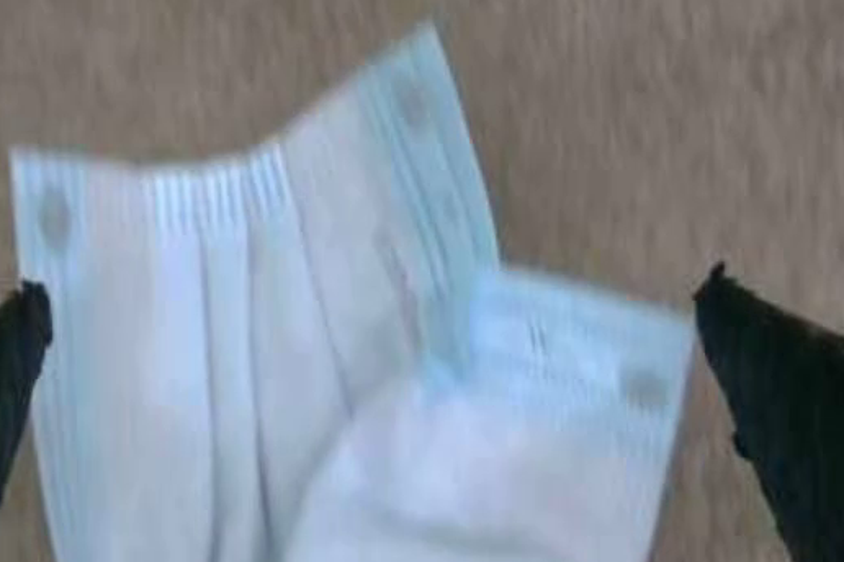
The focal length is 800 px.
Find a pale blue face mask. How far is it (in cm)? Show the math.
Position in the image: (345, 463)
Edges: (41, 467), (676, 411)
Size in pixels = √((676 - 41)² + (467 - 411)²) = 637 px
Actual size ≈ 12.6 cm
Depth = focal length · actual size / size in pixels = 800 · 12.6 / 637 = 15.8 cm
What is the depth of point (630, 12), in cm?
16.2
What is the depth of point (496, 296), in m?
0.16
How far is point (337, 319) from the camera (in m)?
0.16
